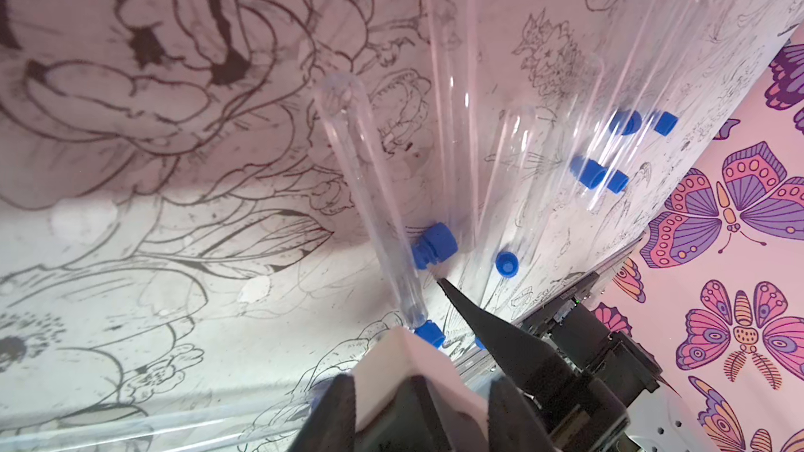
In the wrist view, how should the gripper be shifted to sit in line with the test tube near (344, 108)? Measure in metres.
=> Left: 0.02 m, up: 0.06 m.
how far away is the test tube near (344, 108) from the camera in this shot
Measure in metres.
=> 0.11 m.
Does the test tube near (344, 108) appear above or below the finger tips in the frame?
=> Above.
